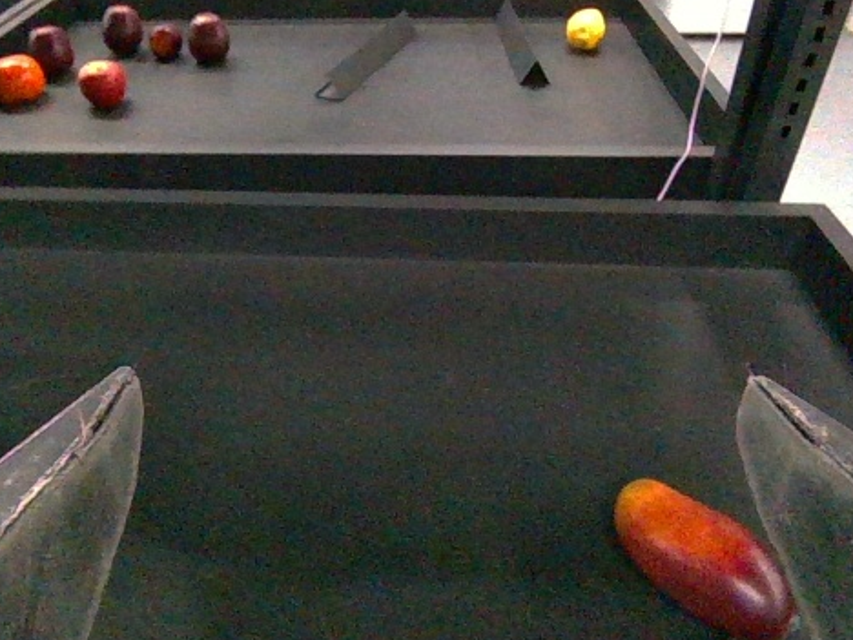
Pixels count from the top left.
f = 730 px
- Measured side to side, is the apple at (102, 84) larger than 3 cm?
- Yes.
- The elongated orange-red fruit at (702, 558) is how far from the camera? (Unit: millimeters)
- Approx. 463 mm.
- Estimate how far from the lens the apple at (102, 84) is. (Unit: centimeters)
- Approx. 112.1 cm.
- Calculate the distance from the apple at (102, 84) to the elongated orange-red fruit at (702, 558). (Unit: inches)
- Approx. 40.0 in.
